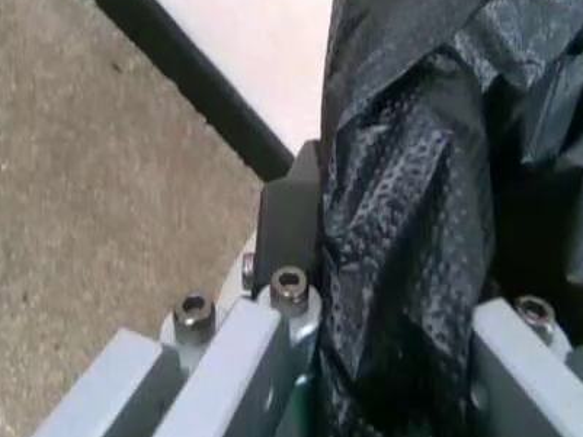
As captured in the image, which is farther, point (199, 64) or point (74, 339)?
point (199, 64)

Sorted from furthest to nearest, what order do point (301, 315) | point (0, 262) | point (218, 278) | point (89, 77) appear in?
point (218, 278) > point (89, 77) > point (0, 262) > point (301, 315)

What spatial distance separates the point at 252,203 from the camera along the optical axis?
1.774 feet

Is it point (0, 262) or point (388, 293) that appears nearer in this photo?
point (388, 293)

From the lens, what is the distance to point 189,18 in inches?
16.43

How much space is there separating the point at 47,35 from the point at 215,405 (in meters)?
0.397

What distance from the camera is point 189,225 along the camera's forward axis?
470 mm

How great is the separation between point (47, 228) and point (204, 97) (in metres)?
0.183

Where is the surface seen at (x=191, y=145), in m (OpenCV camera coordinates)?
(-0.104, -0.057, 0.485)

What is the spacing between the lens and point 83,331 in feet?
1.234

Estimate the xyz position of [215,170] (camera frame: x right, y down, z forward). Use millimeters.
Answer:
(-81, -39, 507)

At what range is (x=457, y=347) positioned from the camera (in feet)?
0.277

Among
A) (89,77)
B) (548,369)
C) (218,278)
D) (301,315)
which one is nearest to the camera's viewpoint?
(548,369)

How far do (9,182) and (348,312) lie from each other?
0.345 meters

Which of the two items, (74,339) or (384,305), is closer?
(384,305)

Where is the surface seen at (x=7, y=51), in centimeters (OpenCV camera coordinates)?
(-22.4, -9.9, 36.2)

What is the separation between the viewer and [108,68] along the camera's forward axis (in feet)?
1.395

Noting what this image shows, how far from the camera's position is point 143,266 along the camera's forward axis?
16.71 inches

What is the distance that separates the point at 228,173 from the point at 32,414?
10.09 inches

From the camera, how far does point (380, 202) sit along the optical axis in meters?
0.092

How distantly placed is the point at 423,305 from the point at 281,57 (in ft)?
1.193

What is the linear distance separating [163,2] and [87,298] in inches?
7.96

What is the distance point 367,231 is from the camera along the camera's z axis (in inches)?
3.60
